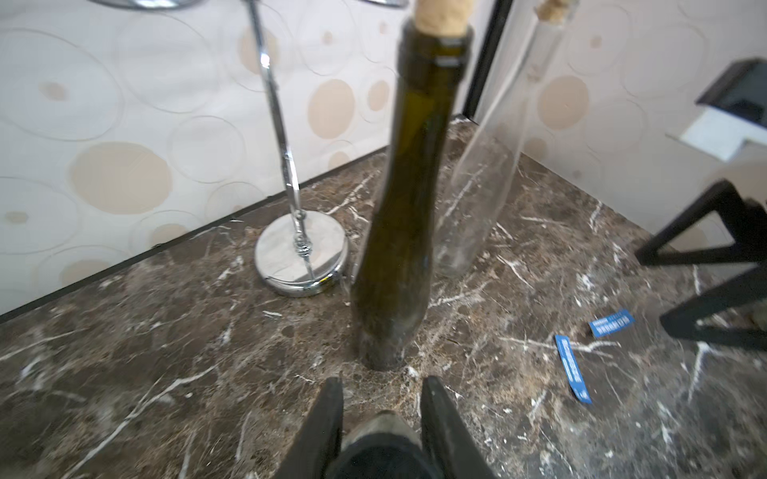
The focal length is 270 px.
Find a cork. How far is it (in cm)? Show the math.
Position in the image: (440, 17)
Edges: (413, 18), (468, 18)
Size in the image = 468 − 413 = 55 px
True size ≈ 1.9 cm
Distance from the camera = focal length × true size ÷ size in the image = 270 × 1.9 ÷ 55 = 9.3 cm
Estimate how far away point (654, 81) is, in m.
0.47
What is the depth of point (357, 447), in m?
0.06
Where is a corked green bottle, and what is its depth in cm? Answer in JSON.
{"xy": [392, 275], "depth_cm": 18.8}
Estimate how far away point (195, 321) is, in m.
0.36
